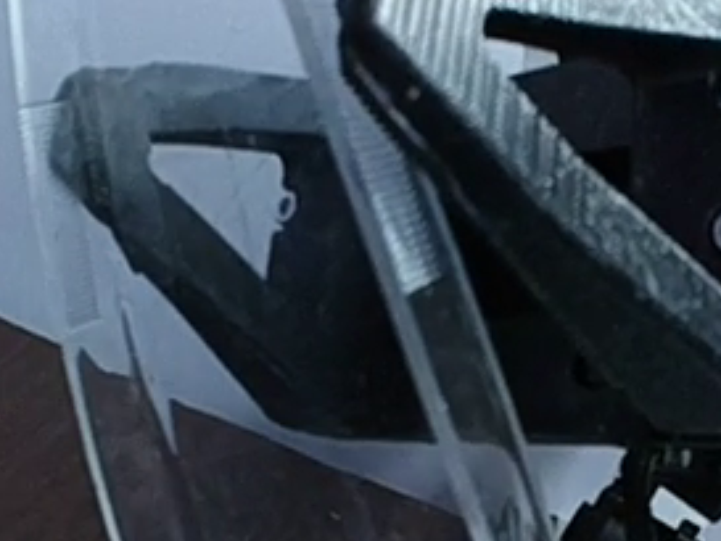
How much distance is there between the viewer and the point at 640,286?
3.82 inches

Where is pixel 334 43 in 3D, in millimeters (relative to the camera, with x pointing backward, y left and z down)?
(-86, 3, -22)

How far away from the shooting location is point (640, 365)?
10.7cm

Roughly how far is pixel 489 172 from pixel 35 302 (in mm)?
771

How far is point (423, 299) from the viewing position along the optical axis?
8.6 cm

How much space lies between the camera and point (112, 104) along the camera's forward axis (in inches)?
4.76

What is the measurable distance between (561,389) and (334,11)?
0.253 ft

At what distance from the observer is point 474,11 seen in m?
0.087

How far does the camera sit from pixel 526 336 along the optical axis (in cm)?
14.4

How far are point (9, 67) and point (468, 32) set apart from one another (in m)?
0.747

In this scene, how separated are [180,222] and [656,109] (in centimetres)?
7.0

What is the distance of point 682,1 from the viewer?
108mm

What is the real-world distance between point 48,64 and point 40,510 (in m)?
0.481

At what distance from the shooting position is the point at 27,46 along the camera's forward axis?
108 mm

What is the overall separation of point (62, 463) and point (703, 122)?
0.550 metres

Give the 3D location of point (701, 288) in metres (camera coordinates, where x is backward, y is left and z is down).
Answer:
(-0.102, -0.041, 0.002)

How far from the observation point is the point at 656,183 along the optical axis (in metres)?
0.118

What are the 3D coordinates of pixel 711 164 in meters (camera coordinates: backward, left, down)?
(-0.114, -0.047, -0.015)
